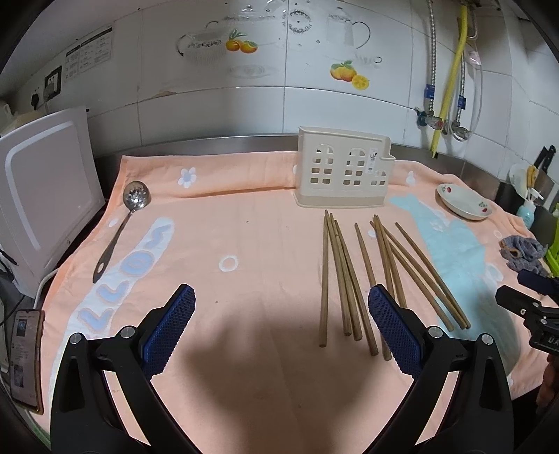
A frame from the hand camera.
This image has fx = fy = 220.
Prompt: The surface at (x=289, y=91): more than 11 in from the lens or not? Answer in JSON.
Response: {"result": true}

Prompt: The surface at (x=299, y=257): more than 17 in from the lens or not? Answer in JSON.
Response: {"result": false}

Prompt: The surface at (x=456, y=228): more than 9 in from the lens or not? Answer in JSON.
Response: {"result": true}

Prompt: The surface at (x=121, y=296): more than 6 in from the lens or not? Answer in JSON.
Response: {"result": true}

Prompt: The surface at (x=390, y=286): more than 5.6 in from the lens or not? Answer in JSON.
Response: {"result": true}

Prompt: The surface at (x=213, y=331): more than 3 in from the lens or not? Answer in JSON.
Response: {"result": true}

